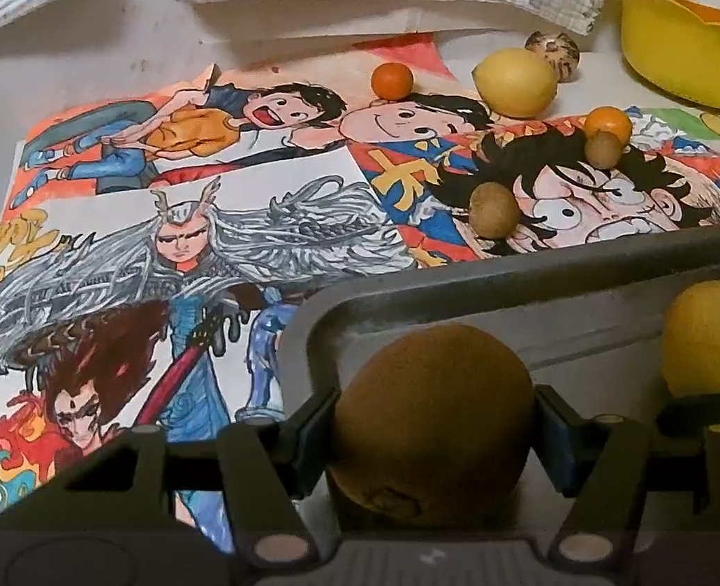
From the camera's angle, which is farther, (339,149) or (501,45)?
(501,45)

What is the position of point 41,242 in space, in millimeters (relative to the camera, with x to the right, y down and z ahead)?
(-181, -26, 250)

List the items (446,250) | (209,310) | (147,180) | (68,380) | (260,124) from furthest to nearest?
(260,124), (147,180), (446,250), (209,310), (68,380)

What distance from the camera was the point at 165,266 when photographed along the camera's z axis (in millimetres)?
248

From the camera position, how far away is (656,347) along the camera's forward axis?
20.3cm

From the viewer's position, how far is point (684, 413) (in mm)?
144

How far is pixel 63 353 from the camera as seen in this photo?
19.6 centimetres

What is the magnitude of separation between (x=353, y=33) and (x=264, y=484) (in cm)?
40.9

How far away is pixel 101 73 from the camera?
0.37 m

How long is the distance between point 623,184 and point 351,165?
0.18 meters

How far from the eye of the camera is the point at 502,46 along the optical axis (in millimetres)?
464

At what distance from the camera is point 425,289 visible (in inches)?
8.61

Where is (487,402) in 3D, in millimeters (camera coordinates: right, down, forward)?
(32, 28, 127)

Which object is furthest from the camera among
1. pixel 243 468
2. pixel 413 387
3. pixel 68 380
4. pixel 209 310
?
pixel 209 310

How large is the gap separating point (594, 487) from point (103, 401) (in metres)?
0.18

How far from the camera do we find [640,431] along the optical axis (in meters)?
0.10

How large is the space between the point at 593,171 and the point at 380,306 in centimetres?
19.3

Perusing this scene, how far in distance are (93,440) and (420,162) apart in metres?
0.24

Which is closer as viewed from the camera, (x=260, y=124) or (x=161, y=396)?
(x=161, y=396)

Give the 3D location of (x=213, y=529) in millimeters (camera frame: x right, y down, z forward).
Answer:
(-52, 79, 158)

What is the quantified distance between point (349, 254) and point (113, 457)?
17.8 cm

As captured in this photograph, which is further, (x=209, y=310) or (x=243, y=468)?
(x=209, y=310)

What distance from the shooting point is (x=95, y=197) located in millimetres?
288
